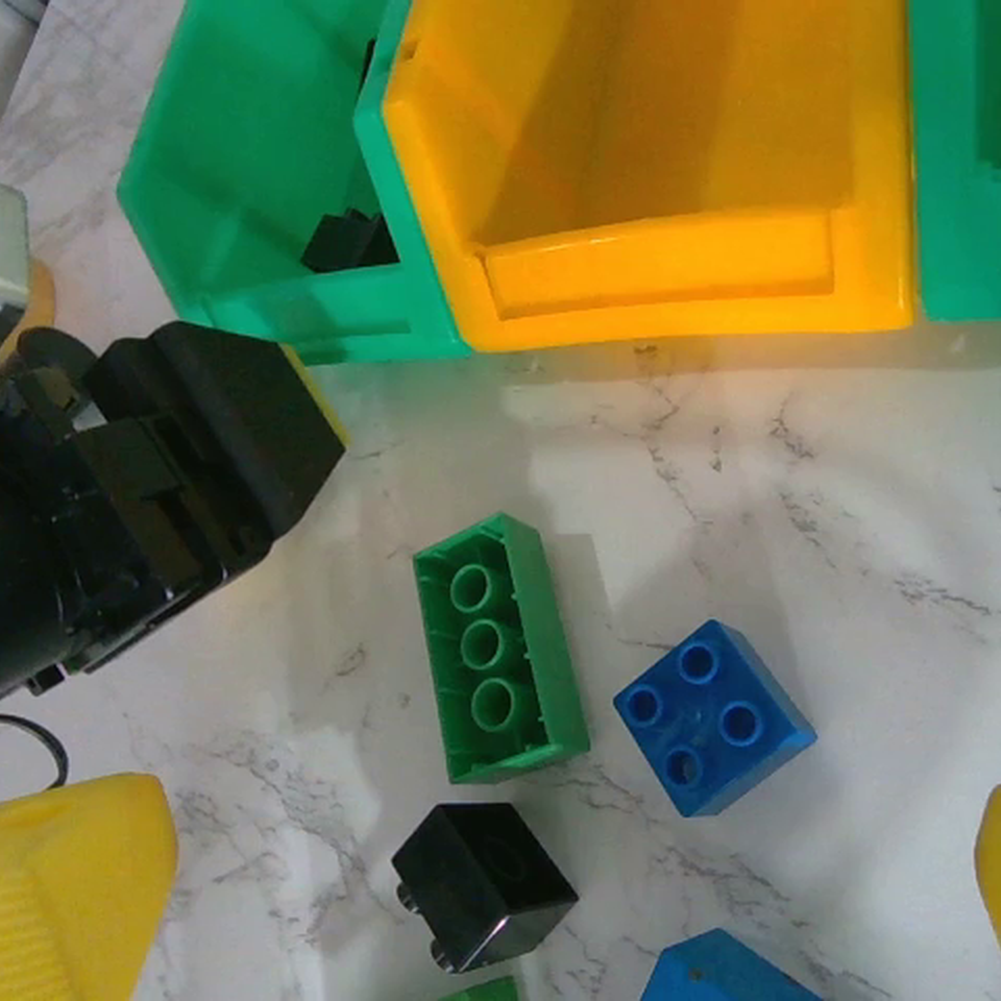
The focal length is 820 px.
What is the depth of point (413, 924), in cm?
22.3
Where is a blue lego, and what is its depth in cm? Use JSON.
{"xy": [707, 714], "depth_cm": 18.0}
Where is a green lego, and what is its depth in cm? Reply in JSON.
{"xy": [503, 678], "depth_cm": 20.6}
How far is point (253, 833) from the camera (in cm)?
26.2
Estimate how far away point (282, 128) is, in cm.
30.6
